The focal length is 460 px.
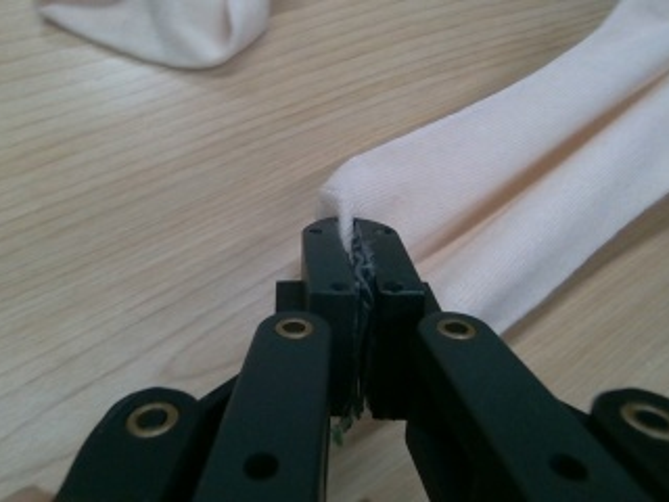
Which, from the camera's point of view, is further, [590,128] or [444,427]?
[590,128]

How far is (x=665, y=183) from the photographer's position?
0.15 metres

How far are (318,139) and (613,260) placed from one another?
4.03 inches

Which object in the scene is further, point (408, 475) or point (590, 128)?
point (590, 128)

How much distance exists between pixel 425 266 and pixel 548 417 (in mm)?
62

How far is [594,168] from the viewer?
0.14 m

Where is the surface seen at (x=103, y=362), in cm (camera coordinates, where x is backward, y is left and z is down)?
(-10.4, 5.5, 2.7)

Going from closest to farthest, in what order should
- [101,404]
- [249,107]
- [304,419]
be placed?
1. [304,419]
2. [101,404]
3. [249,107]

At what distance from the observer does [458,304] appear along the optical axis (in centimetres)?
10.3

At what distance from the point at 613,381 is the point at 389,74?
4.91 inches

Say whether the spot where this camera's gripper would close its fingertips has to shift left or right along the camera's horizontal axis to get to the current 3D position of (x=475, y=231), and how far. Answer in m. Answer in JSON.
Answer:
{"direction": "right", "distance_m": 0.036}

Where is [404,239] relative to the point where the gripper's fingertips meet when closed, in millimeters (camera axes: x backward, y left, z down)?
(-2, -16, -10)

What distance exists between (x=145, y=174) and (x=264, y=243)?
4.2cm

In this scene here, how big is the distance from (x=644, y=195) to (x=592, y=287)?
0.03 meters

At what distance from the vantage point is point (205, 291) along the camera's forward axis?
4.62 inches

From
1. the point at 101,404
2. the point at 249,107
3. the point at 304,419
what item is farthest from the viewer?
the point at 249,107

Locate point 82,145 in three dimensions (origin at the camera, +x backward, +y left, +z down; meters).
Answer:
(-0.131, 0.076, -0.032)

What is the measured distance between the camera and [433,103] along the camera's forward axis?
0.559ft

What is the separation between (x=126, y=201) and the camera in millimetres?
125

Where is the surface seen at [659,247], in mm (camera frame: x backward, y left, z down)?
(-158, -107, -1)

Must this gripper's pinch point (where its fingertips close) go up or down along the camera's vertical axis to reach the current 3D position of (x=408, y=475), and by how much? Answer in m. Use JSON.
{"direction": "down", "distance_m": 0.045}

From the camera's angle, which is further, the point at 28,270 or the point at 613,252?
the point at 613,252

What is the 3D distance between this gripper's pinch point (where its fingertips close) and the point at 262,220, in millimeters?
33

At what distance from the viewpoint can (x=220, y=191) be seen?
13.3cm

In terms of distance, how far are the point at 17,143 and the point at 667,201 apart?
216 mm

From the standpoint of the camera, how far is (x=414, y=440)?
78mm

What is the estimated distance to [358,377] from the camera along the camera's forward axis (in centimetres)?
8.5
